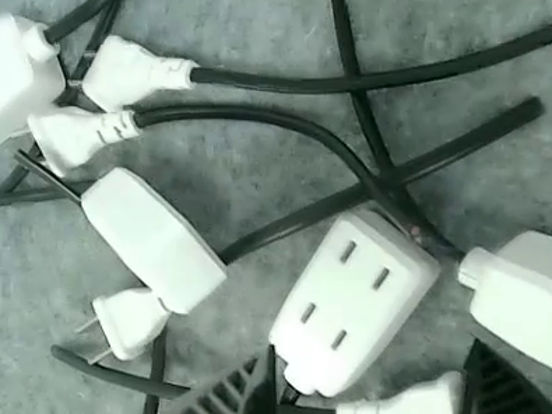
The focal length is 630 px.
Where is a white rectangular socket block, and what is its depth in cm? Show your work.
Location: (366, 276)
Endpoints: (290, 382), (399, 231)
Span in the image = sqrt((399 - 290)^2 + (382 - 231)^2) = 186 px
Actual span: about 5.4 cm
Depth = focal length * actual span / span in the image = 630 * 5.4 / 186 = 18.3 cm
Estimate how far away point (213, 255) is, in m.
0.191
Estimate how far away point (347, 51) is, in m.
0.169
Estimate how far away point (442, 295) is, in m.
0.176
